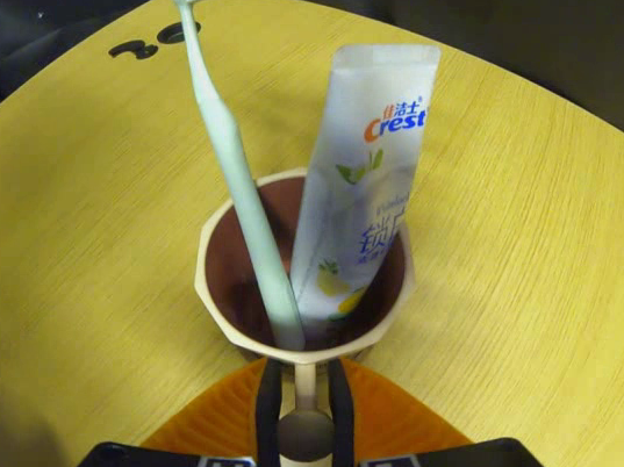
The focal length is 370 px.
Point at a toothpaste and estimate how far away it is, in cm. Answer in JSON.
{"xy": [363, 163], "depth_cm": 9.2}
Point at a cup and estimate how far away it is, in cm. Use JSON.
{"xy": [229, 294], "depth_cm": 13.7}
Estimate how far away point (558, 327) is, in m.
0.190
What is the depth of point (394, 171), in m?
0.096
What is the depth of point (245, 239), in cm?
13.3
